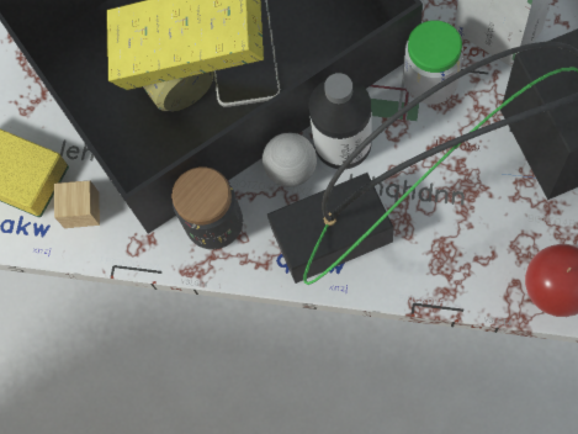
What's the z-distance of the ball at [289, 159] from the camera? Maybe 1197 mm.
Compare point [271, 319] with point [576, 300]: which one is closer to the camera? Going with point [576, 300].
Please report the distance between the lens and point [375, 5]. I'd say 1317 mm.
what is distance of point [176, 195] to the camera Approximately 1149 mm.
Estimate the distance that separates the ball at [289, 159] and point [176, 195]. roughly 138 mm
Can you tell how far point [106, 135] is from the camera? Depth: 1289 mm.
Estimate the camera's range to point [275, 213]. Its depth is about 1179 mm.
